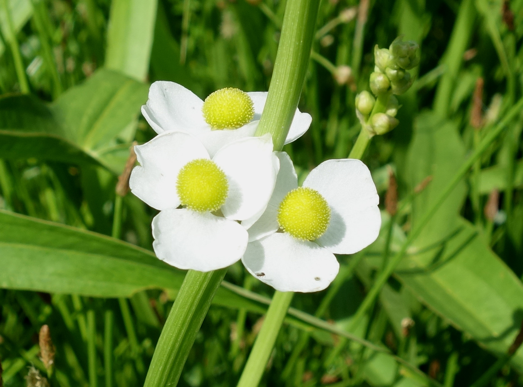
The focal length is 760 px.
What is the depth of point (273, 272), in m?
0.146
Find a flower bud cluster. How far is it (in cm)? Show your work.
Position in the image: (387, 84)
Edge pixels: (369, 133), (404, 42)
Span in the image = √((404 - 369)² + (133 - 42)²) = 97 px
True span ≈ 2.1 cm
Depth = focal length · true span / span in the image = 760 · 2.1 / 97 = 16.5 cm
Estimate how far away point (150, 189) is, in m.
0.150
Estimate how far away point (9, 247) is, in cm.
21.6
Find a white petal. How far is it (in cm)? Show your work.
Position in the image: (290, 263)
Edge pixels: (243, 254), (337, 273)
Span in the image = √((337 - 243)² + (273 - 254)²) = 96 px
True span ≈ 1.9 cm
Depth = focal length · true span / span in the image = 760 · 1.9 / 96 = 15.0 cm
